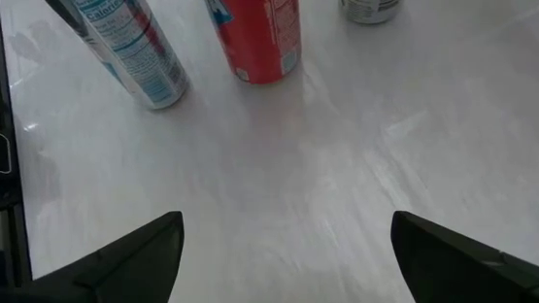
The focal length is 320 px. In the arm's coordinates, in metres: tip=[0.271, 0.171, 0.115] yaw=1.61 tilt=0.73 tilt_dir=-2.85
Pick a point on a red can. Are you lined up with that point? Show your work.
Red can: at (256, 23)
Going straight down, the gripper lands at: (314, 258)
Error right in the picture ~ -0.026 m
Error up in the picture ~ 0.152 m
Picture right, in the arm's axes = (cos(yaw), sin(yaw)) = (cos(1.61), sin(1.61)) = (-0.039, 0.999)
Picture up, in the arm's axes = (-sin(yaw), cos(yaw)) = (-0.999, -0.039)
Move = error right * picture right + error up * picture up = -0.026 * (-0.039, 0.999) + 0.152 * (-0.999, -0.039) = (-0.151, -0.032) m
Goal = tip + move = (0.271, 0.171) + (-0.151, -0.032) = (0.120, 0.139) m
Distance to move = sqrt((-0.151)**2 + (-0.032)**2) = 0.154 m
Lined up (within 0.02 m)? 0.154 >= 0.02, so no
